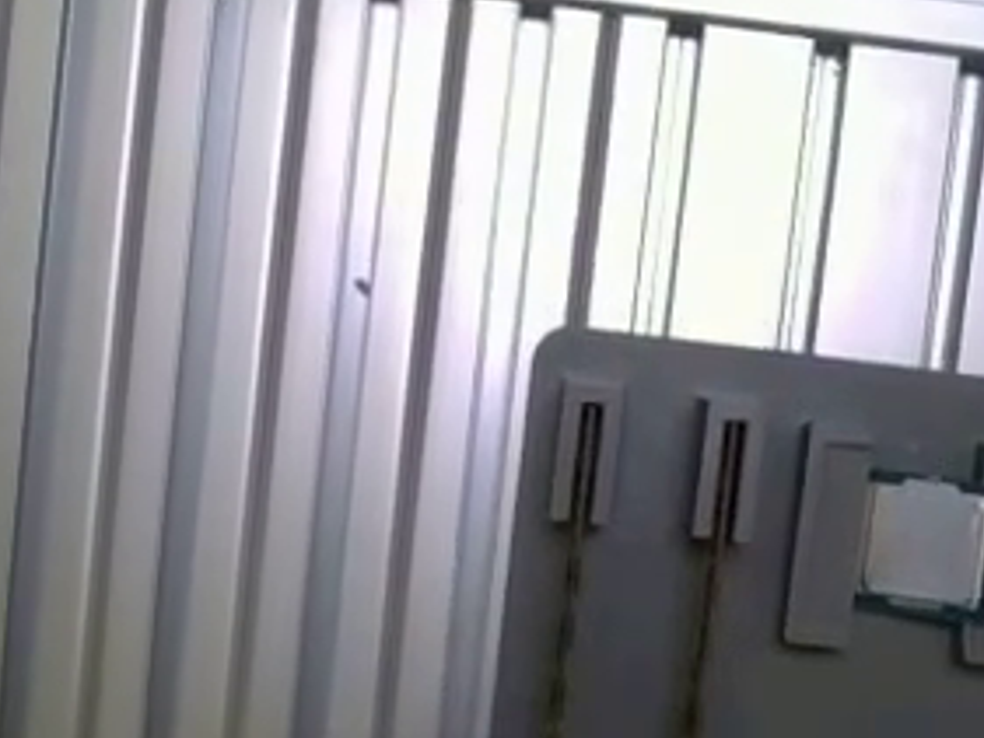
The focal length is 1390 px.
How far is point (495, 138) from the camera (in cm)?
36.3
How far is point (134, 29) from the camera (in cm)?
35.9
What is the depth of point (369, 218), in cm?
36.4
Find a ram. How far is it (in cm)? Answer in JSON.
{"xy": [698, 669], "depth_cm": 36.2}
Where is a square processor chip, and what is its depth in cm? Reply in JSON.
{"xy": [929, 543], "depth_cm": 35.6}
